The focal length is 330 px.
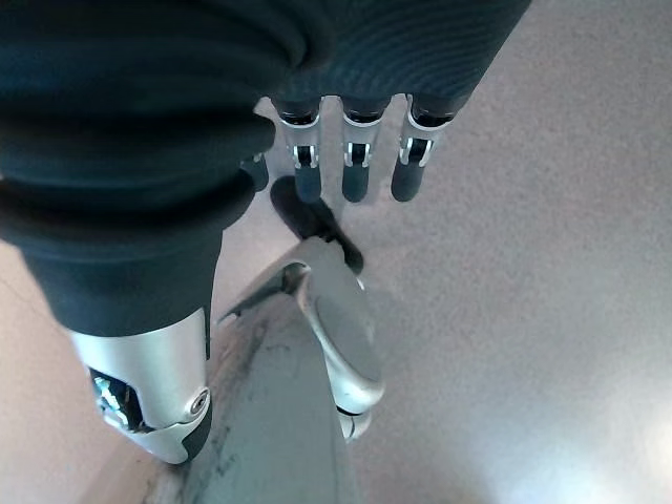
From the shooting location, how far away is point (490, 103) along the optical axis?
485 millimetres

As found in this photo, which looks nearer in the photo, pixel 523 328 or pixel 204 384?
pixel 204 384

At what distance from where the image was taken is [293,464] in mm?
94

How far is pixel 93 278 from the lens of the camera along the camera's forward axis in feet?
0.205

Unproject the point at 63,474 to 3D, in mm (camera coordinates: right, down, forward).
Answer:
(-527, 421, 677)

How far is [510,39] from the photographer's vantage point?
0.469 metres

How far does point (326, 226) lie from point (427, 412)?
379 mm

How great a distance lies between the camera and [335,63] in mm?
83

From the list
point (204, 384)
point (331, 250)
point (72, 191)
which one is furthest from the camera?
point (331, 250)

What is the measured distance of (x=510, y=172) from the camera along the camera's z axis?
50.2 cm

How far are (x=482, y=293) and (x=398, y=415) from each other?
260 mm

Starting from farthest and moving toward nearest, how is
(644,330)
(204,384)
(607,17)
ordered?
(644,330), (607,17), (204,384)

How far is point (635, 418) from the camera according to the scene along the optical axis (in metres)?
0.566

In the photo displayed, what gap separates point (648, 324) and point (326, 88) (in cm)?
69.6

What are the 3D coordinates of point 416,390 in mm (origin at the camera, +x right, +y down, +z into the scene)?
(167, 213, 585)

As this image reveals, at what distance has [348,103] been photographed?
0.144 metres

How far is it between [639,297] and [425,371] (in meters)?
0.352

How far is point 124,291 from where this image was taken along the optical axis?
2.58 inches

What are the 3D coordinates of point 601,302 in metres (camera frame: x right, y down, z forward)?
(0.445, 0.055, 0.530)

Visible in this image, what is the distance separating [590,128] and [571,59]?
3.96 inches

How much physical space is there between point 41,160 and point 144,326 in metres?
0.037

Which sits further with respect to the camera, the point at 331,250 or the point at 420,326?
the point at 420,326

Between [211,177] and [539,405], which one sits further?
[539,405]
